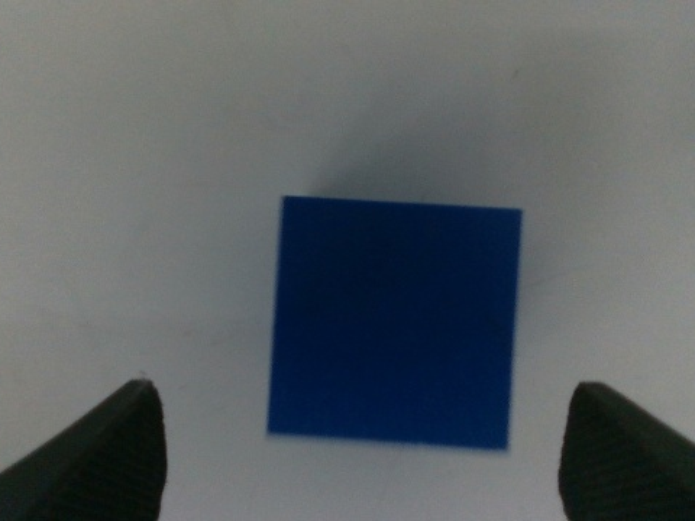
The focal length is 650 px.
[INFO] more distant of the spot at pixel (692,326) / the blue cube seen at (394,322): the spot at pixel (692,326)
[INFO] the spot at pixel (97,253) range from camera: 7.2 inches
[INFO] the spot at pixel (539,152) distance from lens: 7.2 inches
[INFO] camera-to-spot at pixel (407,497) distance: 7.3 inches
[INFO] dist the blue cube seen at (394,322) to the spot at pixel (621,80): 4.0 inches
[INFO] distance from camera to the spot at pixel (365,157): 7.2 inches
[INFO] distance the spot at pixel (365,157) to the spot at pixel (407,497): 3.8 inches
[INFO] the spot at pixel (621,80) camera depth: 7.3 inches
